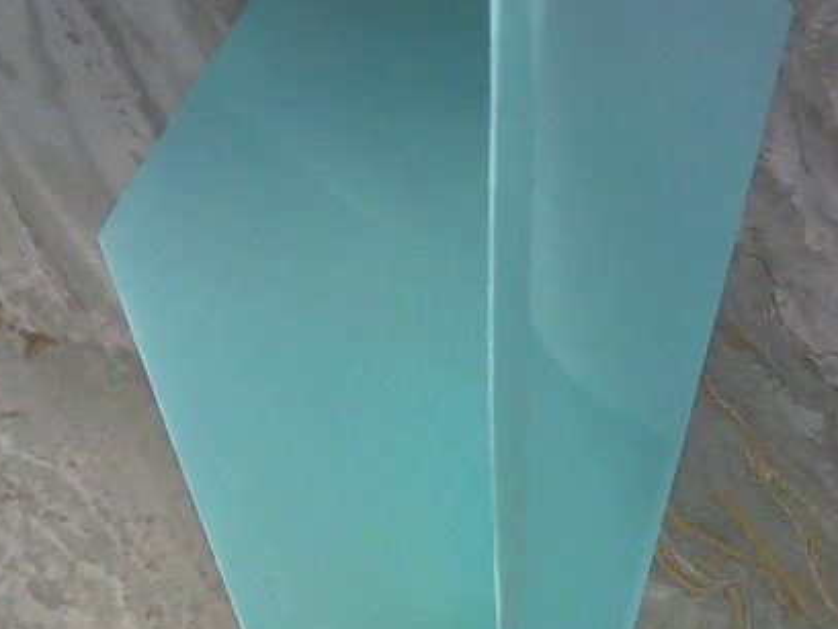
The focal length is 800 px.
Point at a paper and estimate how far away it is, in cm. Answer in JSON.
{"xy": [419, 246], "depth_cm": 13.3}
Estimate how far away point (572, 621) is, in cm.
11.5
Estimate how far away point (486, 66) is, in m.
0.147
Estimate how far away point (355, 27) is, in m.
0.147
